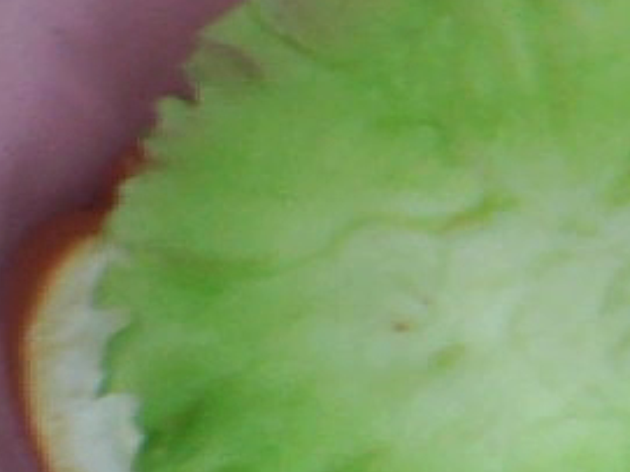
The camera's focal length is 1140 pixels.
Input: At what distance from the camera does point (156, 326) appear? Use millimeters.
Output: 159 millimeters.
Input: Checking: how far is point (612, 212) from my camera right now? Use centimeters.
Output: 17.0 centimeters.
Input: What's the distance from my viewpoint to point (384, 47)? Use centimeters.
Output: 16.2 centimeters.
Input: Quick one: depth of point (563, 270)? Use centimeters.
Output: 17.0 centimeters.
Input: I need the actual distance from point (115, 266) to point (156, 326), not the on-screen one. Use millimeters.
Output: 10 millimeters.
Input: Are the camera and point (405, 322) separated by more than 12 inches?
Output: No.
